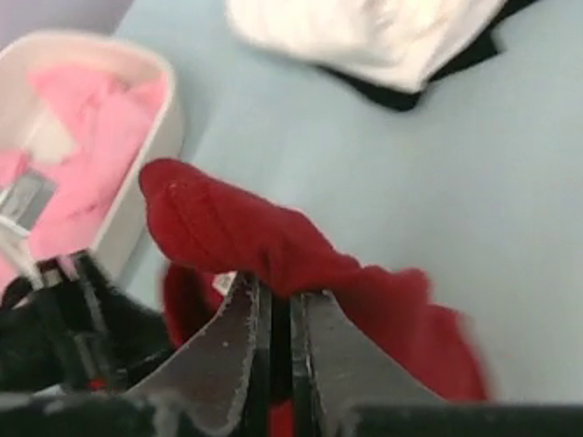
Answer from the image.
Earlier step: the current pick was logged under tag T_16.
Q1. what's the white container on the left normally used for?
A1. Holding or storing items

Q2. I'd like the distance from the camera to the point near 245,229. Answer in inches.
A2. about 5.3 inches

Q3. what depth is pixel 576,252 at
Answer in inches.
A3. about 22.2 inches

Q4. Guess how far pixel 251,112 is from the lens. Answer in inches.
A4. about 28.8 inches

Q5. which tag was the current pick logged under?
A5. T_16

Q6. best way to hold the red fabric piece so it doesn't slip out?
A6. Pinch a thick fold firmly

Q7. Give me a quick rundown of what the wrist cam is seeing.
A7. The gripper is at the bottom of the frame with a crumpled red fabric item at its jaws, over a pale blue-grey surface. A white container with pink fabric in it is at the left, with a black mechanical part below it. White and black fabric sits at the top.

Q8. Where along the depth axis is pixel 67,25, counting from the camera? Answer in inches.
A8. about 34.2 inches

